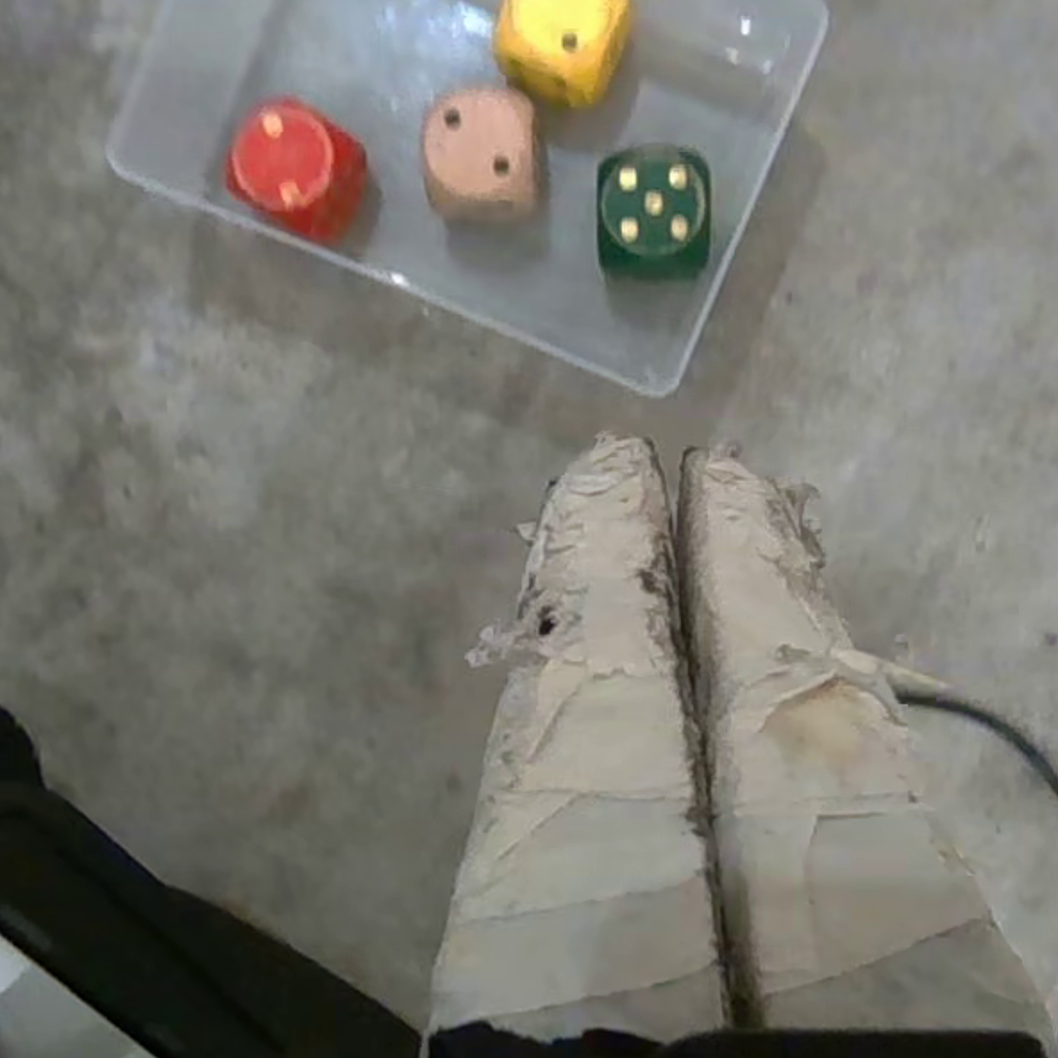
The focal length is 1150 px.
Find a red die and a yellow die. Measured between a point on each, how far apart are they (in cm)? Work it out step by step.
Red die: pixel (295, 165), depth ≈ 50.5 cm
Yellow die: pixel (563, 25), depth ≈ 49.3 cm
Offset across the image ≈ 13.1 cm
Depth offset = 50.5 − 49.3 = 1.2 cm
Distance = √(offset across the image² + depth offset²) = √(13.1² + 1.2²) = 13.2 cm
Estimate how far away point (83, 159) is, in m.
0.563
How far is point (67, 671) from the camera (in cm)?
57.7
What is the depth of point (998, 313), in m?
0.540
